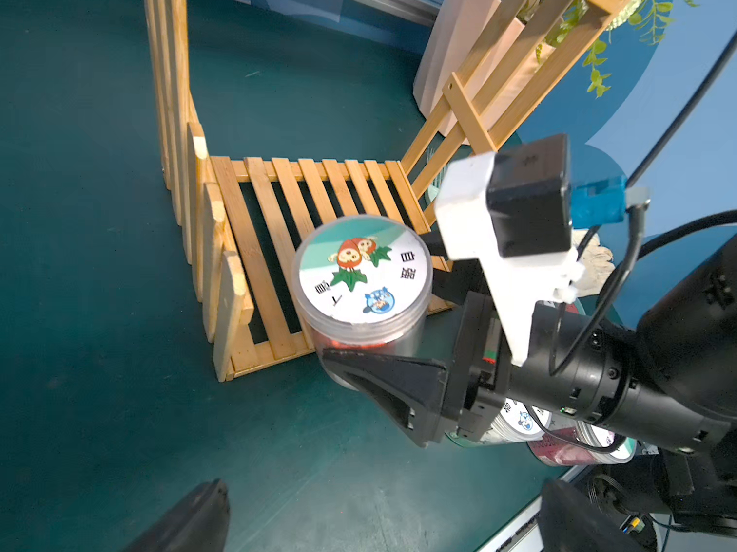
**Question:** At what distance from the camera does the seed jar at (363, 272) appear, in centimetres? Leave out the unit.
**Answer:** 19.7

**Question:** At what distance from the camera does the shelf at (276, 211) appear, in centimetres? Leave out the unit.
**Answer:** 34.2

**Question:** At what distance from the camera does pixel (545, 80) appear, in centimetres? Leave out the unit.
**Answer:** 29.3

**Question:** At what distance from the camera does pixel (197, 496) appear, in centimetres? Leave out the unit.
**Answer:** 8.0

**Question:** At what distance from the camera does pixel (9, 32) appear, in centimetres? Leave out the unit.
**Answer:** 33.1

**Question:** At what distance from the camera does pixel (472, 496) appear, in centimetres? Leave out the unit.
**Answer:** 31.9

